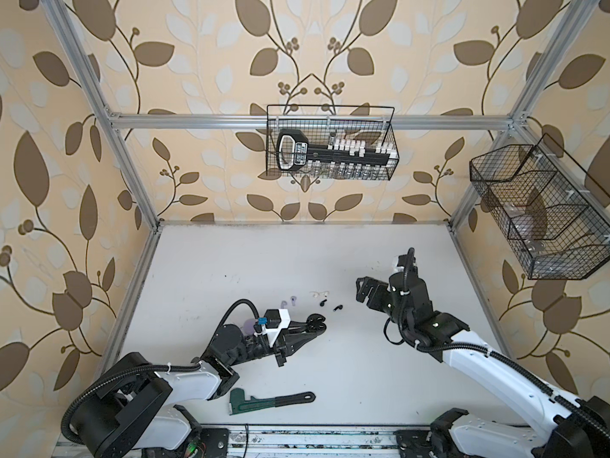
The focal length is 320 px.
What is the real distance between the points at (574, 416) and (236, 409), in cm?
65.1
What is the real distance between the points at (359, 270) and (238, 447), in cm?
64.1
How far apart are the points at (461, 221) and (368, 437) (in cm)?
87.0
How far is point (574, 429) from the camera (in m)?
0.400
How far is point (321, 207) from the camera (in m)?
1.206
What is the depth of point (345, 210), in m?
1.220
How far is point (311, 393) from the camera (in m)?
0.822
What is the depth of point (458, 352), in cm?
53.6
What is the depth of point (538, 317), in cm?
86.2
